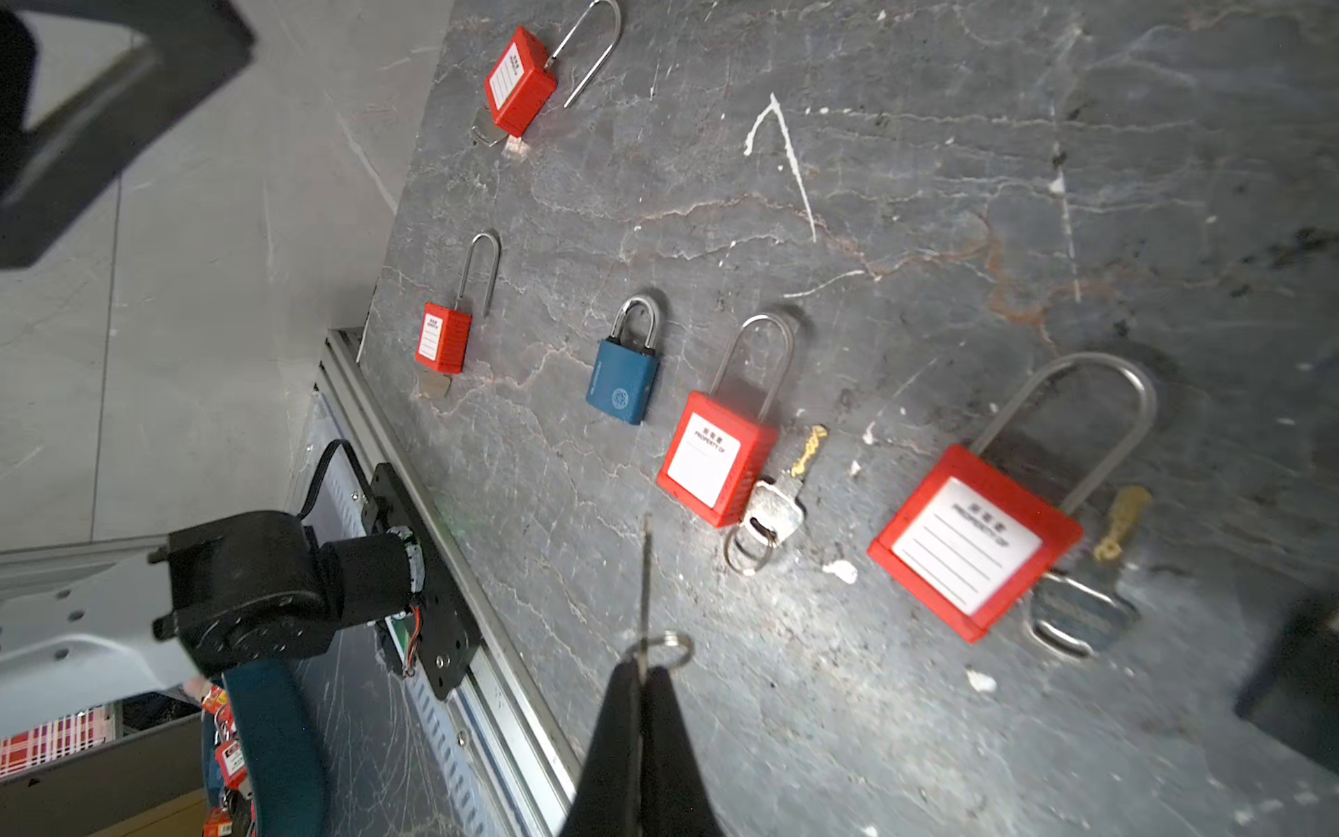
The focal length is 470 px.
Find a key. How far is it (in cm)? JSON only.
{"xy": [1081, 617], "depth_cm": 14.2}
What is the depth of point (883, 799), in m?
0.175
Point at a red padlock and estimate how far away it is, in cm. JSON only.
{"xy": [722, 446], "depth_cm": 20.1}
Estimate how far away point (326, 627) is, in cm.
32.1
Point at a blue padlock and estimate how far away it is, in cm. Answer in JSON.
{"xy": [625, 367], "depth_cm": 24.5}
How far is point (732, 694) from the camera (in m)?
0.215
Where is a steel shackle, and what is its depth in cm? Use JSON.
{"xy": [1099, 358], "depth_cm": 13.6}
